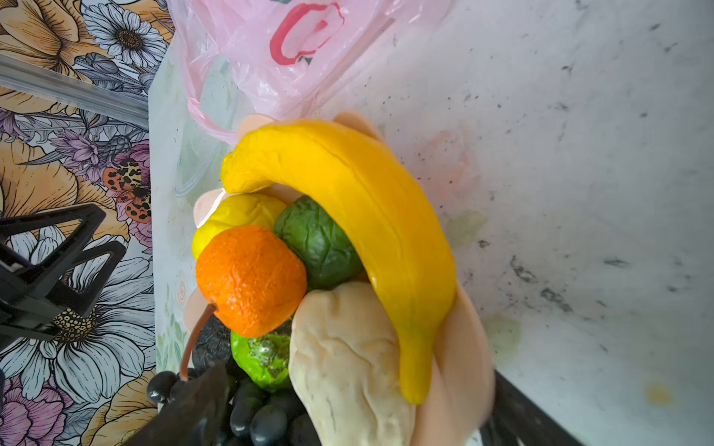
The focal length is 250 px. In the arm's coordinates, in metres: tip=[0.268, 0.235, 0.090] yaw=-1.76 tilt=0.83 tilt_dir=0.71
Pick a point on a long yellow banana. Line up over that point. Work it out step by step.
Long yellow banana: at (318, 157)
Spot straight below the gripper: (432, 323)
Error right in the picture ≈ 0.004 m
Error up in the picture ≈ 0.074 m
Picture right, in the arm's axes = (cos(yaw), sin(yaw)) = (cos(-1.76), sin(-1.76)) = (-0.188, -0.982)
Picture up, in the arm's axes = (-sin(yaw), cos(yaw)) = (0.982, -0.188)
Move = error right × picture right + error up × picture up = 0.004 × (-0.188, -0.982) + 0.074 × (0.982, -0.188) = (0.072, -0.018) m
Goal = tip + move = (0.268, 0.235) + (0.072, -0.018) = (0.340, 0.217) m
Length of the move = √(0.072² + (-0.018)²) = 0.074 m
Already lined up (within 0.02 m)? 0.074 ≥ 0.02, so no
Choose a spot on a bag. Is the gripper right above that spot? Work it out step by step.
Bag: at (288, 45)
Spot straight below the gripper: (432, 323)
Error right in the picture ≈ -0.082 m
Error up in the picture ≈ 0.176 m
Picture right, in the arm's axes = (cos(yaw), sin(yaw)) = (cos(-1.76), sin(-1.76)) = (-0.188, -0.982)
Picture up, in the arm's axes = (-sin(yaw), cos(yaw)) = (0.982, -0.188)
Move = error right × picture right + error up × picture up = -0.082 × (-0.188, -0.982) + 0.176 × (0.982, -0.188) = (0.188, 0.047) m
Goal = tip + move = (0.268, 0.235) + (0.188, 0.047) = (0.456, 0.282) m
Length of the move = √(0.188² + 0.047²) = 0.194 m
Lined up (within 0.02 m)? 0.194 ≥ 0.02, so no
